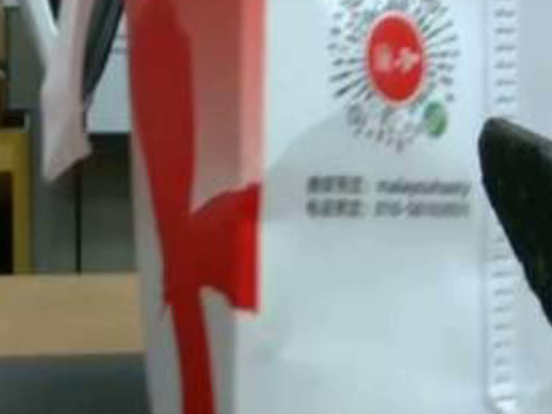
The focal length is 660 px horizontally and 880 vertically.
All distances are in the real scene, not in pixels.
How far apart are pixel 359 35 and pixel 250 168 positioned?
0.052 metres

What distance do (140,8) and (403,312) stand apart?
0.156 meters

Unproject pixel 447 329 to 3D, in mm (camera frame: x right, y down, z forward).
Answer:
(62, 33, 267)

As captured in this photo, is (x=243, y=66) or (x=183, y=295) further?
(x=183, y=295)

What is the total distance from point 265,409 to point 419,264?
0.228 ft

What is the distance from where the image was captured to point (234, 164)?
0.770ft

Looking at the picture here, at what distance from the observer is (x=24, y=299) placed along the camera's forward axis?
2.414 ft

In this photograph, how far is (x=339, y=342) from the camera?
9.94 inches

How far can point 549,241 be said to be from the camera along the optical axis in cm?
11.8

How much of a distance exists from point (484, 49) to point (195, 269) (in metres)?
0.126

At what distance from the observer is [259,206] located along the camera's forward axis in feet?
0.767

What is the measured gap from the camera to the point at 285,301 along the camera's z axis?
0.243 metres

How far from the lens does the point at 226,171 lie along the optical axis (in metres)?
0.240

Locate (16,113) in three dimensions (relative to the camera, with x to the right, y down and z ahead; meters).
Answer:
(-1.080, -0.284, 2.581)

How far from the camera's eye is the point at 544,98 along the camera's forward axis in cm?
26.4
